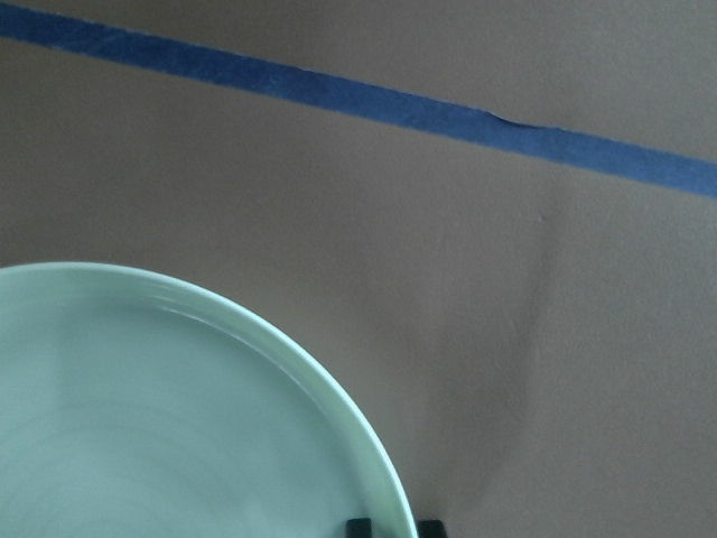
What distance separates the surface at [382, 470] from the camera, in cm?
Approximately 14.8 cm.
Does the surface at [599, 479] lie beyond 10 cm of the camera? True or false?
True.
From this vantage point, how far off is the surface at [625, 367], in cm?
Approximately 15.4 cm.
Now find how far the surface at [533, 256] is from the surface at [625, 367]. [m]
Approximately 0.043 m.
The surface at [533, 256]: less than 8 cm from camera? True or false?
False.
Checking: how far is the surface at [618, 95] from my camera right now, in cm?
Approximately 15.1 cm.
